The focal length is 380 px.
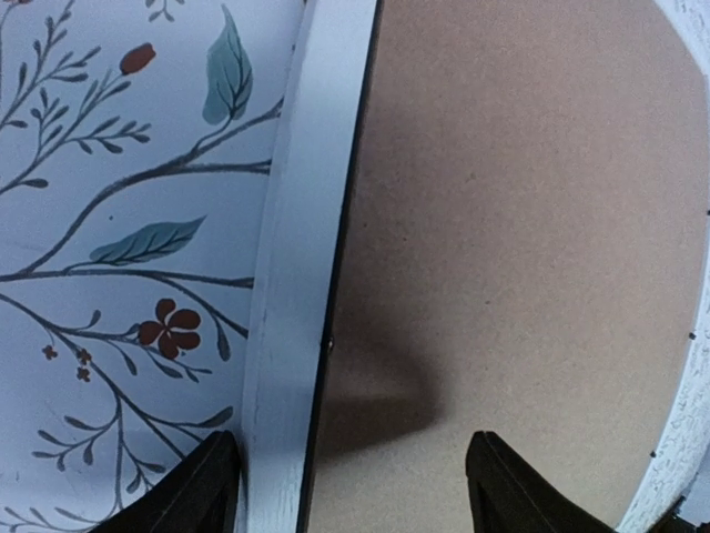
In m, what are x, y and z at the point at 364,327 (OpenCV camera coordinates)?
(0.003, 0.018, 0.101)

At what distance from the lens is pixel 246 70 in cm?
8.5

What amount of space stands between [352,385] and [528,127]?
0.103m

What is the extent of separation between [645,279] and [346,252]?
17.3cm

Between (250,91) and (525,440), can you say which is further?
(525,440)

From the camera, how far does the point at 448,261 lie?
0.109 m

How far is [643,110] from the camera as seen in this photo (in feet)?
0.501

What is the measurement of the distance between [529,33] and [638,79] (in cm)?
9.8

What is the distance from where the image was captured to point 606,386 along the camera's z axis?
15.5 centimetres

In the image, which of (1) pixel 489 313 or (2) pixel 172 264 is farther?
(1) pixel 489 313

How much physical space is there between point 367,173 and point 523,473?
3.24 inches

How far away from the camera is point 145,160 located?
0.079 m

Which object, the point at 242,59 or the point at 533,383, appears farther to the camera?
the point at 533,383

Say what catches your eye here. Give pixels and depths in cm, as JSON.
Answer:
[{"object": "board", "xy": [521, 222], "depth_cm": 11.9}]

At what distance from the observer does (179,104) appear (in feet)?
0.264

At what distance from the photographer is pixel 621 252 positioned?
5.88 inches

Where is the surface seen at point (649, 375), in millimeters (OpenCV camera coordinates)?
(189, 72, 181)

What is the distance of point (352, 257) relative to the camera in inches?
3.90
